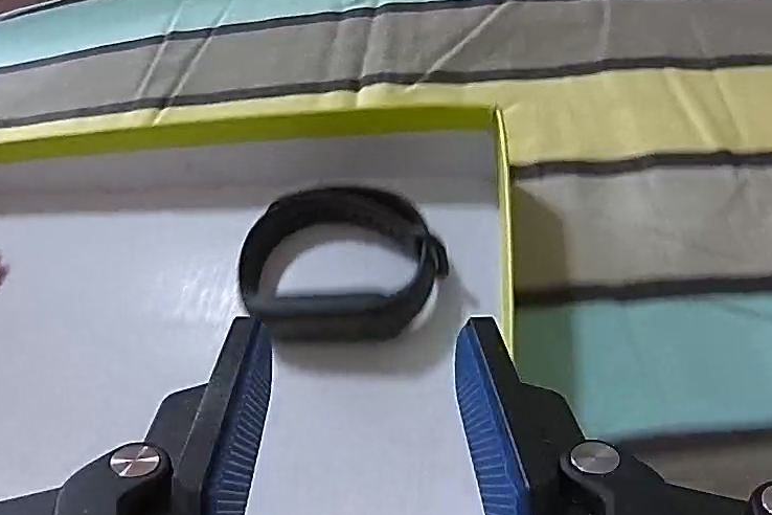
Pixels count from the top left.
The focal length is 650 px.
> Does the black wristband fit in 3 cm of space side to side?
no
